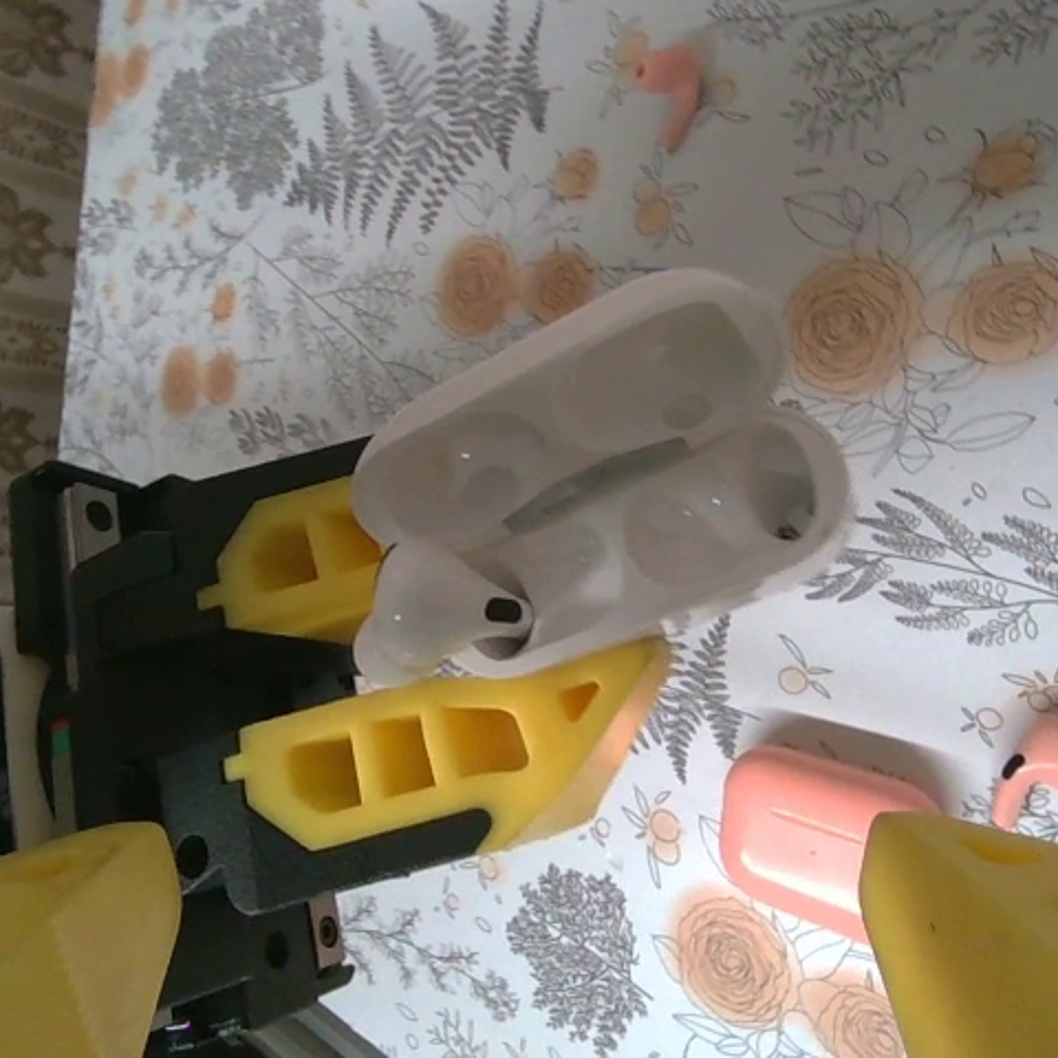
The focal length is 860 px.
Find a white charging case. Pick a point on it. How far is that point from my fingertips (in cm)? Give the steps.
Where the fingertips would meet: at (519, 856), depth ~ 9.3 cm
White charging case: at (657, 452), depth ~ 11.3 cm
Ahead = object depth - fingertip depth = 11.3 - 9.3 = 2.0 cm
Right of the fingertips ~ 1.8 cm
Down from the fingertips ~ -4.5 cm
Straight-line distance = sqrt(ahead**2 + right**2 + down**2) = sqrt(2.0**2 + 1.8**2 + (-4.5)**2) = 5.2 cm
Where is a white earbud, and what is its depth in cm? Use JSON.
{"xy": [437, 624], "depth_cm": 11.3}
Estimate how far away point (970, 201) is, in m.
0.226
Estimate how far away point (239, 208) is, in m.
0.441
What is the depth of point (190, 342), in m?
0.468
